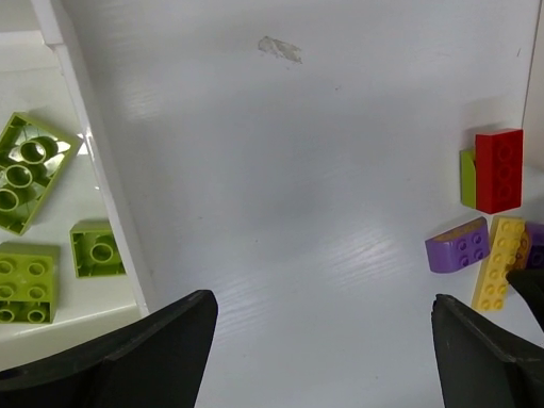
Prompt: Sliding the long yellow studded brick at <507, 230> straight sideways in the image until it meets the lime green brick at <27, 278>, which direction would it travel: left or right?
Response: Left.

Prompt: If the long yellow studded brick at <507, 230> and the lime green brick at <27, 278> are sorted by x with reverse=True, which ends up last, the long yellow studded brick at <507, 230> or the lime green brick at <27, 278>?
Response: The lime green brick.

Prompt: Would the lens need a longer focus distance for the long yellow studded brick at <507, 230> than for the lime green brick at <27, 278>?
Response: Yes.

